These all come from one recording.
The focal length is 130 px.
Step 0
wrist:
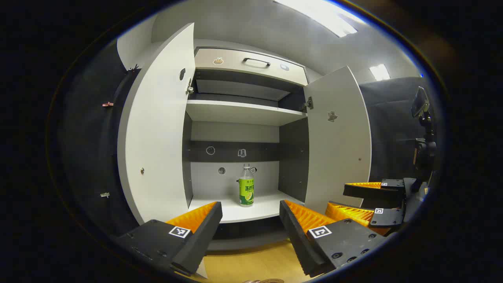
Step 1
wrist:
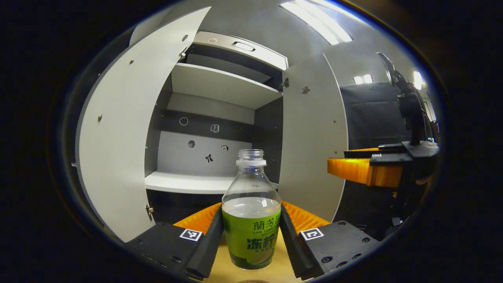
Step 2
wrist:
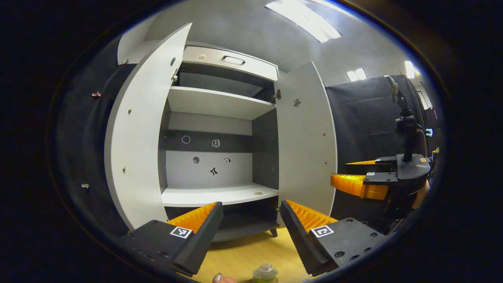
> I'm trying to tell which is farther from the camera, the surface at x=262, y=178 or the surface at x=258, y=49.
The surface at x=258, y=49
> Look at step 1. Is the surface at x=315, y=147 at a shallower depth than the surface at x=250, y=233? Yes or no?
No
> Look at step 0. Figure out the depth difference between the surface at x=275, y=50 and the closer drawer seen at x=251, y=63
36.0 inches
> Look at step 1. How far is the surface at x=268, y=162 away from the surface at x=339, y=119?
14.7 inches
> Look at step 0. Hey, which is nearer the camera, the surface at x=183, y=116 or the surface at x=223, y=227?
The surface at x=183, y=116
